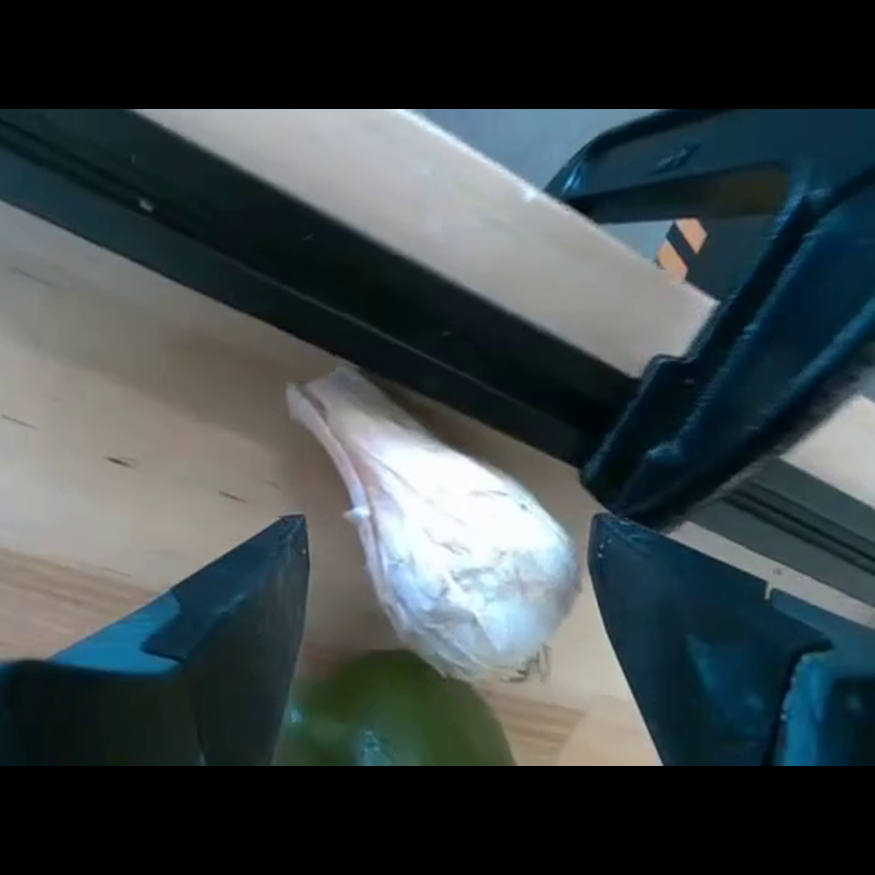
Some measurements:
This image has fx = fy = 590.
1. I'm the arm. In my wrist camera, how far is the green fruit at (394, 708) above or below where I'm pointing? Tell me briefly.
Jog 3.9 cm down.
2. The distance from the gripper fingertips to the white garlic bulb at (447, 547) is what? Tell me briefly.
Roughly 0.9 cm.
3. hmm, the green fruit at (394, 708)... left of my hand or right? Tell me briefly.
I'd say left.
